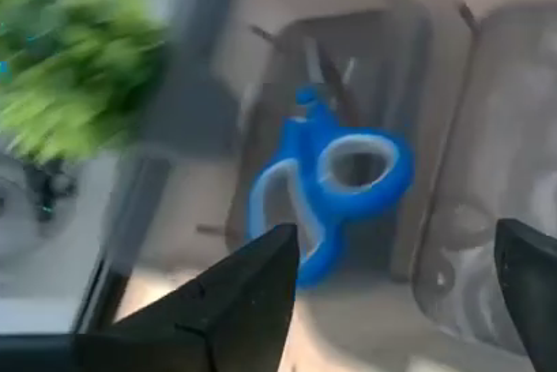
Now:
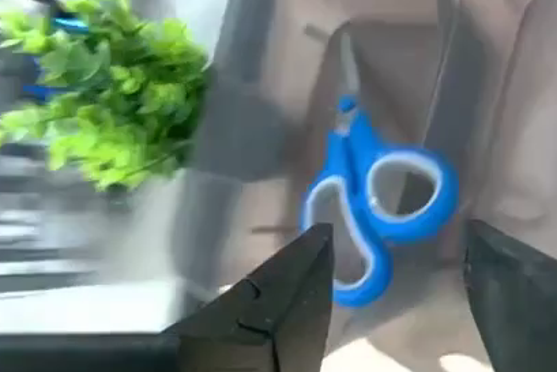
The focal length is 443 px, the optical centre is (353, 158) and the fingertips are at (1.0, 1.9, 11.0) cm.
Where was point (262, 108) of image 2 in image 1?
[214, 90]
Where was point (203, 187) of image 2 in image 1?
[144, 166]
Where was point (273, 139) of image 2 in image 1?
[222, 125]
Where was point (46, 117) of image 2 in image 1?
out of view
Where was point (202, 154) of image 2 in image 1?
[148, 132]
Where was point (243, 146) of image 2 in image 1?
[192, 128]
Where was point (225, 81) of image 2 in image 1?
[178, 63]
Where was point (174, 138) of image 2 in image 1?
[124, 112]
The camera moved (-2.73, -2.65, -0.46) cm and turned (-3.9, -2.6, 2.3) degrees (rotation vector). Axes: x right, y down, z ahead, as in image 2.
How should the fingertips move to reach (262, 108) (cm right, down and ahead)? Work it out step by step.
In image 1: (214, 90)
Lens distortion: small
Without the rotation = (214, 90) rotated by (3.9, 2.6, -2.3) degrees = (231, 65)
Shift in y = 65 - 108 = -43 px
Pixels from centre = 65 - 158 = -93 px
Depth = (focal length * move down - pixels from centre * move ahead) / shift = (443 * (-2.65) - (-93) * (-0.46)) / (-43) = (-1173.95 - 42.78) / (-43) = -1216.73 / (-43) = 28.3 cm
Right of the camera = (x - centre x) * depth / focal length = (262 - 353) * 28.3 / 443 = -5.8 cm
Down from the camera = (y - centre y) * depth / focal length = (108 - 158) * 28.3 / 443 = -3.2 cm
From the fingertips = (right, down, depth) - fingertips = (-5.8, -3.2, 28.3) - (1.0, 1.9, 11.0) = (-6.8, -5.1, 17.3) cm
If I closed now, would that point be between the fingertips? no
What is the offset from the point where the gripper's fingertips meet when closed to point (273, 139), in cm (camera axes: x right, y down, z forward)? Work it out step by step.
In image 1: (222, 125)
Lens distortion: small
Without the rotation = (222, 125) rotated by (3.9, 2.6, -2.3) degrees = (241, 100)
Shift in y = 100 - 139 = -39 px
Pixels from centre = 100 - 158 = -58 px
Depth = (focal length * move down - pixels from centre * move ahead) / shift = (443 * (-2.65) - (-58) * (-0.46)) / (-39) = (-1173.95 - 26.68) / (-39) = -1200.63 / (-39) = 30.8 cm
Right of the camera = (x - centre x) * depth / focal length = (273 - 353) * 30.8 / 443 = -5.6 cm
Down from the camera = (y - centre y) * depth / focal length = (139 - 158) * 30.8 / 443 = -1.3 cm
From the fingertips = (right, down, depth) - fingertips = (-5.6, -1.3, 30.8) - (1.0, 1.9, 11.0) = (-6.6, -3.2, 19.8) cm
If I closed now, would that point be between the fingertips? no
